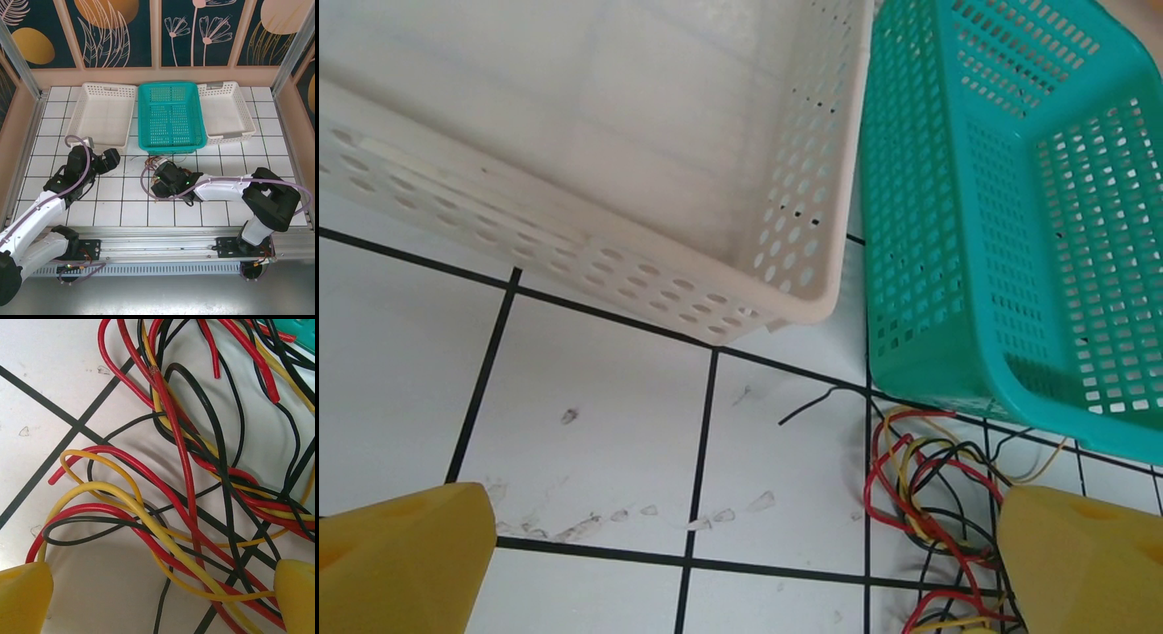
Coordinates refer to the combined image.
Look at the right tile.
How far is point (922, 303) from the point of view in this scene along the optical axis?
10.39 inches

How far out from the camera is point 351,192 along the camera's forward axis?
0.20m

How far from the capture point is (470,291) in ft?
0.71

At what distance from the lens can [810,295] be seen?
0.681ft

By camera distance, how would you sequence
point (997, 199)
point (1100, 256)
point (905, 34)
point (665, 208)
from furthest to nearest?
point (997, 199) > point (1100, 256) > point (905, 34) > point (665, 208)

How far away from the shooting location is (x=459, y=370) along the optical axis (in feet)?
0.68

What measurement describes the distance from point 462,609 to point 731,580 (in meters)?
0.17

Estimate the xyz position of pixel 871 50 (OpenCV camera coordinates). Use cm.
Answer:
(9.6, -19.3, 37.2)

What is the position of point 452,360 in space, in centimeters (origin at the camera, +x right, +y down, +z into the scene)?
(-11.4, 1.6, 20.6)

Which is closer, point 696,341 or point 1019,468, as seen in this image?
point 696,341

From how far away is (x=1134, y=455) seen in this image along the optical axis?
0.23m

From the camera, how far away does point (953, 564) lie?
29.3cm

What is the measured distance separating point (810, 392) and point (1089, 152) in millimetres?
342

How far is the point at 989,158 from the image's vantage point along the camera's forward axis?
44.8 cm

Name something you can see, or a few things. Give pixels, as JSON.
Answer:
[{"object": "cables", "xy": [938, 475]}]

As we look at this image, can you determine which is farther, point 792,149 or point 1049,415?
point 792,149

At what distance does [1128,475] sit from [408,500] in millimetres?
490

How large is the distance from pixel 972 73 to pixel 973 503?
0.34m
